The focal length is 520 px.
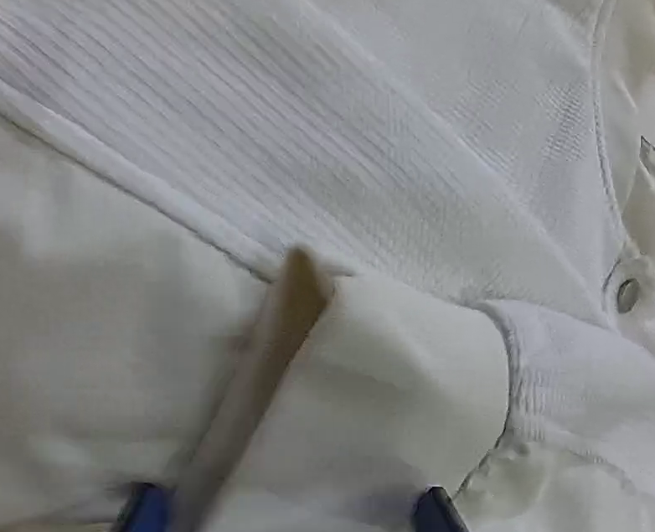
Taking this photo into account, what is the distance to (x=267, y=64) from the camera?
0.14 metres

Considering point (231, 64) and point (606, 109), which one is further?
point (606, 109)

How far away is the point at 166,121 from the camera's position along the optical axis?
128mm

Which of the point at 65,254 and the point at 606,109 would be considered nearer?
the point at 65,254

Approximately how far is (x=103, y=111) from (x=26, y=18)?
1.55 inches

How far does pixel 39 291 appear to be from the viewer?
0.346ft

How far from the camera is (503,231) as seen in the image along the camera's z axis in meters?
0.17

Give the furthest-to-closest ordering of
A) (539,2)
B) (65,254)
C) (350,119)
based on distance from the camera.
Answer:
(539,2) → (350,119) → (65,254)

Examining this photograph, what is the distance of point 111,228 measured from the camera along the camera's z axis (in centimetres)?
11.5

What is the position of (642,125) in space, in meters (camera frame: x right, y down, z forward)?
(0.165, -0.083, 0.232)

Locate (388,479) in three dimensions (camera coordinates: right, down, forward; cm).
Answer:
(1.7, 5.5, 12.7)

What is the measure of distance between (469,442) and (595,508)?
2.96 inches

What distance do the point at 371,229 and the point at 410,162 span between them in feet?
0.09

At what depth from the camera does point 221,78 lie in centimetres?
13.6

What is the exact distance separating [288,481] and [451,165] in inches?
4.36

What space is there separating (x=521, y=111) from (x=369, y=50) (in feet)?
0.23

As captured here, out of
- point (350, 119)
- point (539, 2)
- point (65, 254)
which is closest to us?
point (65, 254)

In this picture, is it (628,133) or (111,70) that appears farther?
(628,133)

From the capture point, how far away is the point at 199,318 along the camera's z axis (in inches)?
4.82

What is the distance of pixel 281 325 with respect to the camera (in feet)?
0.43

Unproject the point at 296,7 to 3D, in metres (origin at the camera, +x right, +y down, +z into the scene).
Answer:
(-0.008, -0.083, 0.151)

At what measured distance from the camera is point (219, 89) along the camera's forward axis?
5.31 inches

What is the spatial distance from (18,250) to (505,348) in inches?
5.52
